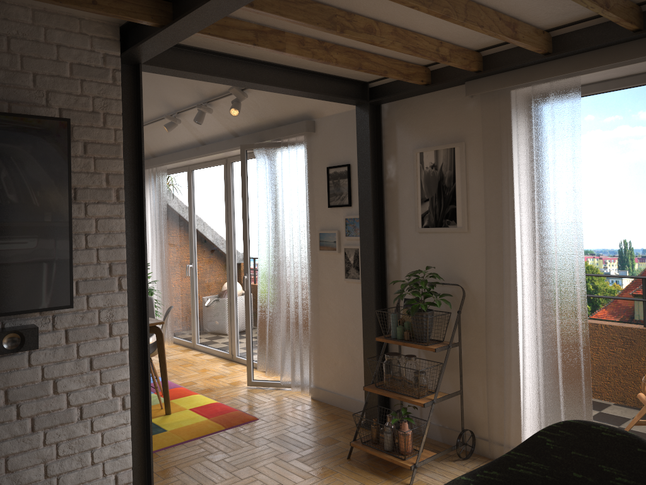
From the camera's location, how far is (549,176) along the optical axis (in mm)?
3154

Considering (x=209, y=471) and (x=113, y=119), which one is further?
(x=209, y=471)

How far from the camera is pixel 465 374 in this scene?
11.9 feet

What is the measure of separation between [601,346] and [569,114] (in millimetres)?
1331

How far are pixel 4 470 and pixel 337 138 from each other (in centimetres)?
311

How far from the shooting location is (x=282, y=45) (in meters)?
2.85

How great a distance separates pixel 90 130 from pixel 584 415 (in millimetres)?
2925

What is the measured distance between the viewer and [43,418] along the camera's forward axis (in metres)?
2.45

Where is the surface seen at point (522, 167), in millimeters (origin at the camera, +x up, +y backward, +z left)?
(296, -3248, -1157)

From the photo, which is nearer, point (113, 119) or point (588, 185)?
point (113, 119)

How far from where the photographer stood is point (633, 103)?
305 centimetres

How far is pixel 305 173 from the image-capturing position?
4.75m

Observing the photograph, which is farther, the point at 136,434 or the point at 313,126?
the point at 313,126

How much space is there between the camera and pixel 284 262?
4.94 metres

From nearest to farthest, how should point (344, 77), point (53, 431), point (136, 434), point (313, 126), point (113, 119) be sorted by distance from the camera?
point (53, 431), point (113, 119), point (136, 434), point (344, 77), point (313, 126)

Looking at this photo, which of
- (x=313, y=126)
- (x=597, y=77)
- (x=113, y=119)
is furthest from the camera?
(x=313, y=126)

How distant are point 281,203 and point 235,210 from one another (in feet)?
4.04

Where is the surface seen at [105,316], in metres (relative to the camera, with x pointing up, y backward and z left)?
(-0.46, -2.63, 1.03)

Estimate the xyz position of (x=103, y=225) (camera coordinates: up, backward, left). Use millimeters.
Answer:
(-33, -2639, 1038)

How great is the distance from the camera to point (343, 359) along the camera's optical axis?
4.50 metres

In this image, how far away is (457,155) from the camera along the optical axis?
3620 millimetres

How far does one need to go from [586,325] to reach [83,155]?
2.70 metres

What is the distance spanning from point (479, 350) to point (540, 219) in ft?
3.14
